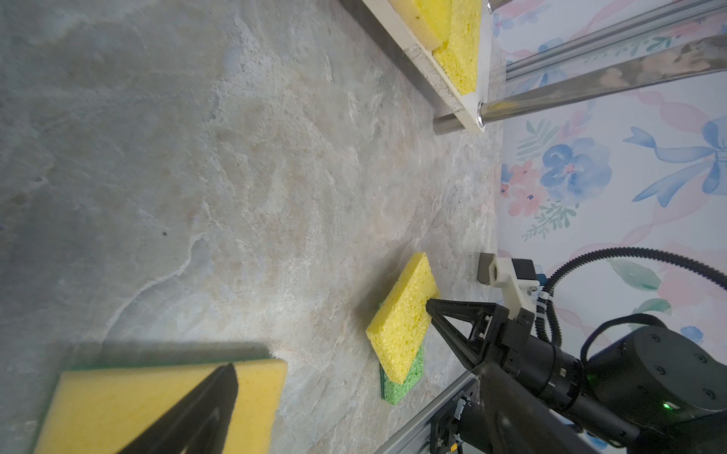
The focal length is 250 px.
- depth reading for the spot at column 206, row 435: 79 mm
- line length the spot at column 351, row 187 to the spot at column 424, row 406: 338 mm
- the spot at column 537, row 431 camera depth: 65 mm
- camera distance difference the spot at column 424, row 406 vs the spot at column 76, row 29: 268 mm
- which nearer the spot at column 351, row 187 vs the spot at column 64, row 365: the spot at column 64, row 365
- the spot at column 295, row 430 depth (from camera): 220 mm
